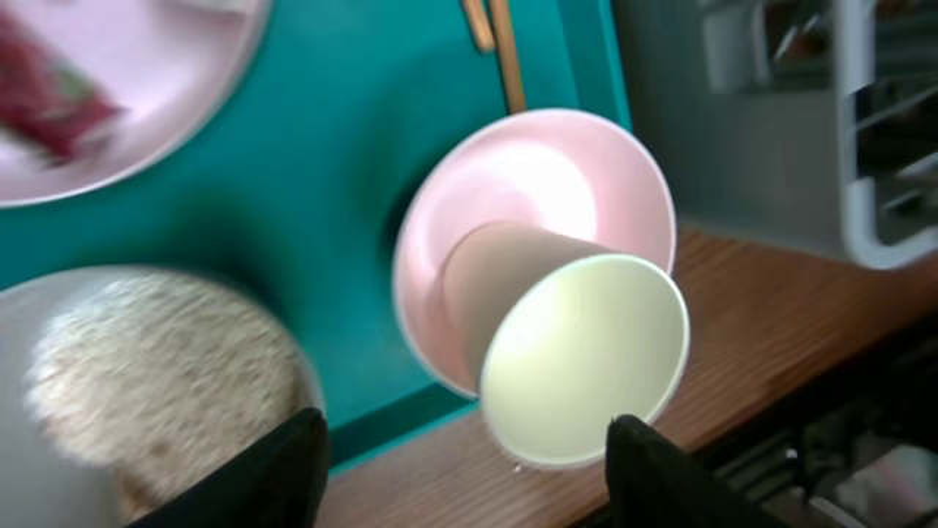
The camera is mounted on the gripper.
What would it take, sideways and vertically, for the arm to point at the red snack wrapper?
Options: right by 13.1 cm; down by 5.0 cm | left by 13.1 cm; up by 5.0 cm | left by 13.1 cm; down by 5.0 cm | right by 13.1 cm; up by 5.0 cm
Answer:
left by 13.1 cm; up by 5.0 cm
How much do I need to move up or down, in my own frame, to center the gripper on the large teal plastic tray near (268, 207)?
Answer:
up by 0.8 cm
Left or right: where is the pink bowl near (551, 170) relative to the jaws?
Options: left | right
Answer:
right
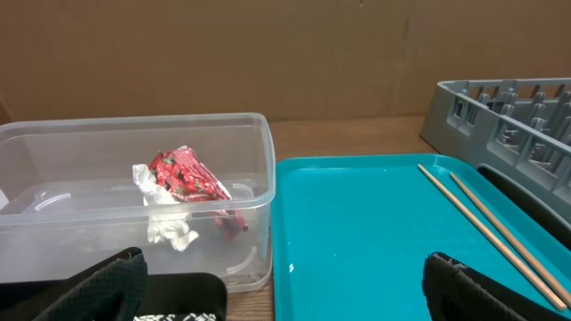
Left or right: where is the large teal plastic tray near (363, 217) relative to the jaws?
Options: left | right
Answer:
right
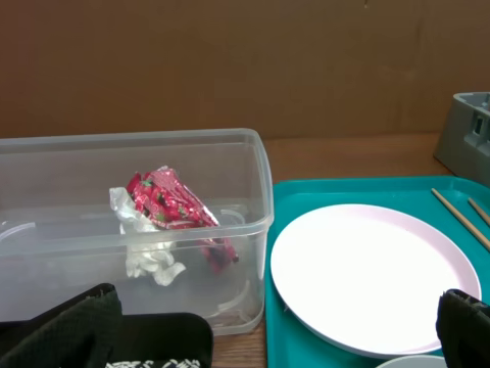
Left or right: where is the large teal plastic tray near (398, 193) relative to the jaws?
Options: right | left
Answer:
right
